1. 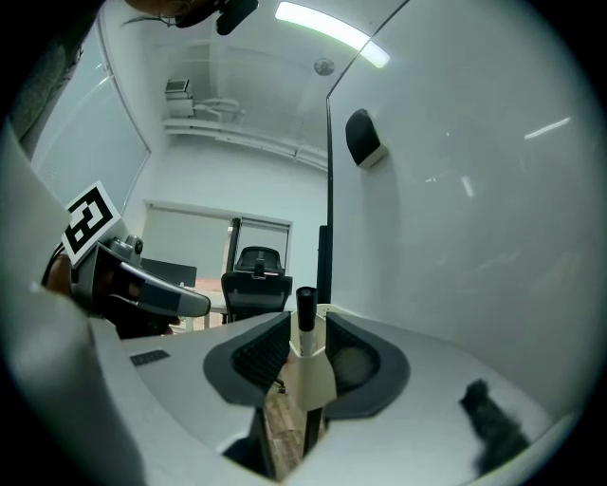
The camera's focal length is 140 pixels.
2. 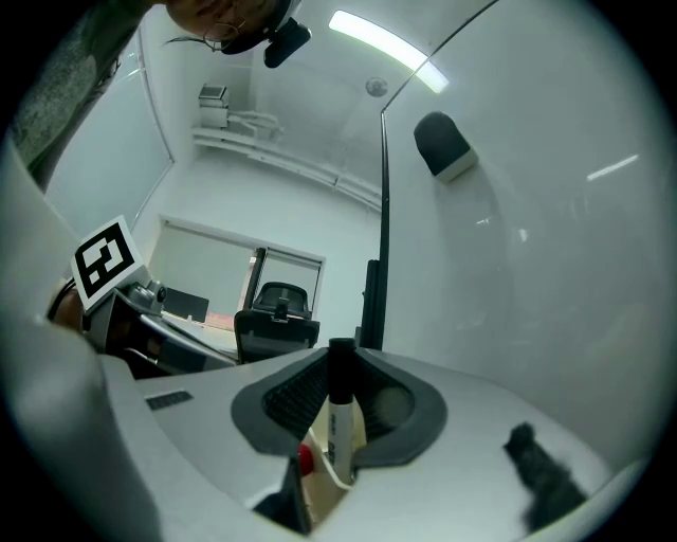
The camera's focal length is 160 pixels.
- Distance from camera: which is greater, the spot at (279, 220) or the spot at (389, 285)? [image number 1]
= spot at (279, 220)
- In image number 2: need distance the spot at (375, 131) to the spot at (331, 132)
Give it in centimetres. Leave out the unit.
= 60.6
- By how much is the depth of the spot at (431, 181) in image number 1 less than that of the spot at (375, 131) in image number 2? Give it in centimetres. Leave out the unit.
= 165.2
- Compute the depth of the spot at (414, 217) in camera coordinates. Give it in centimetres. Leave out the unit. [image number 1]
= 13.5
